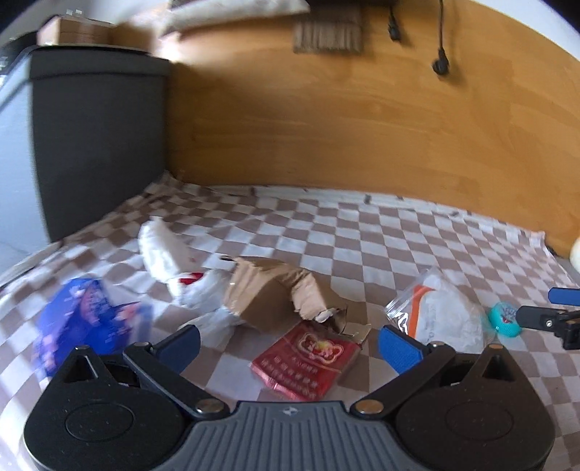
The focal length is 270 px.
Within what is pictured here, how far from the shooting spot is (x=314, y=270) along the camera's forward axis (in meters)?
0.332

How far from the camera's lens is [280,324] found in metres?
0.213

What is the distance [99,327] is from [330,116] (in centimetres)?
50.9

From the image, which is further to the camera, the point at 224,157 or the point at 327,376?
the point at 224,157

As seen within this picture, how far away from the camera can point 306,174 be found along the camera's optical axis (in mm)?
541

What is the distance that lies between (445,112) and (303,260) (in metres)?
0.416

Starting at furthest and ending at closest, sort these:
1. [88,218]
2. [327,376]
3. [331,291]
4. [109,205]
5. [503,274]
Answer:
[109,205] > [88,218] > [503,274] > [331,291] > [327,376]

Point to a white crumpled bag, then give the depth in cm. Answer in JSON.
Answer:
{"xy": [170, 254], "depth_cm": 24.8}

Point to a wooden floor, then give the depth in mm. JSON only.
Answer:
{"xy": [363, 127], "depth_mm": 466}

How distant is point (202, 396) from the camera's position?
0.064m

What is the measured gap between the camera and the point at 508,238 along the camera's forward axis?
457mm

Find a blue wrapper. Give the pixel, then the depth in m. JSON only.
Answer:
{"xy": [87, 319], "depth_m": 0.165}

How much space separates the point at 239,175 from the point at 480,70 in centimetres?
58.5

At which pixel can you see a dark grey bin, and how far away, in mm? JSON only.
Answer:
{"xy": [98, 145], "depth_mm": 361}

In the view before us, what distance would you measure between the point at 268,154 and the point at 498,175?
1.658ft

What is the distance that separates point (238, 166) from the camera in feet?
1.848

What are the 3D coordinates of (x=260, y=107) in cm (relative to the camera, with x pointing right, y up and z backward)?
(-6.1, 32.5, -48.8)

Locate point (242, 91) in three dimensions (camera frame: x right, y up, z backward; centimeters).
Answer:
(-9.9, 36.4, -47.6)

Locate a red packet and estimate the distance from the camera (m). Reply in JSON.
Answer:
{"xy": [305, 362], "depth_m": 0.181}

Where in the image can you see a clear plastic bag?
(442, 312)

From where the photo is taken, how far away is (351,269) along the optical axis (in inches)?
13.21

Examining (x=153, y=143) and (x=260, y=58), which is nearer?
(x=260, y=58)

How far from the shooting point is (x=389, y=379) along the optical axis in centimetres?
19.2
